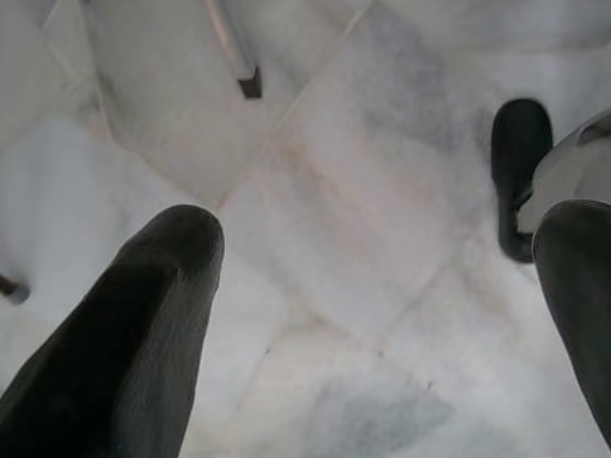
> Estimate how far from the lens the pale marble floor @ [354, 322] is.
64.2 cm
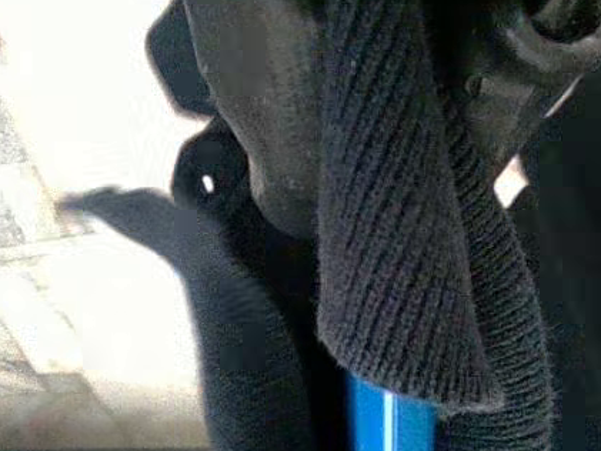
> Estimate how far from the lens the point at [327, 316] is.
5.9 cm
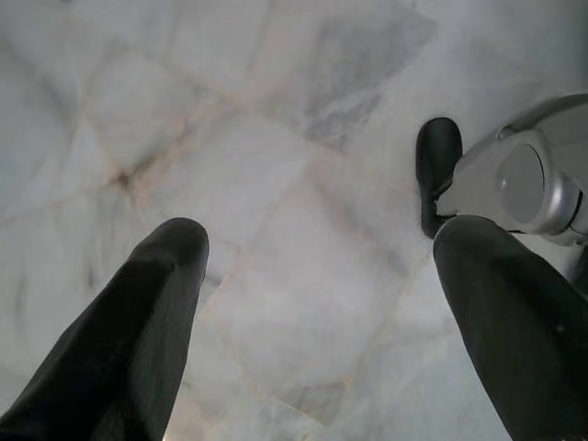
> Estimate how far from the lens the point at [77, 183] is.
68.0 cm
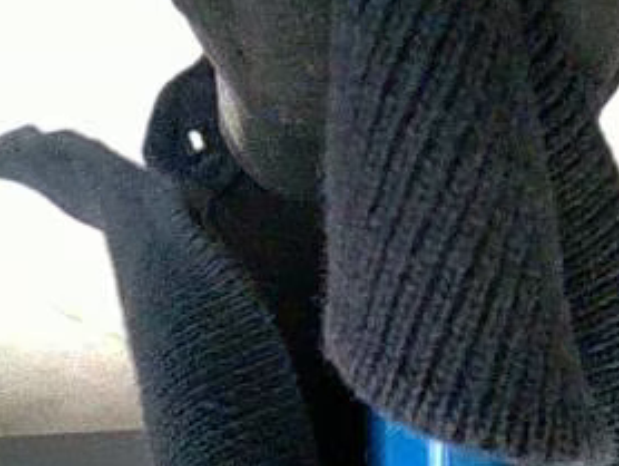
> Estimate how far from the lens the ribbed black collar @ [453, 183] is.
5.3 cm
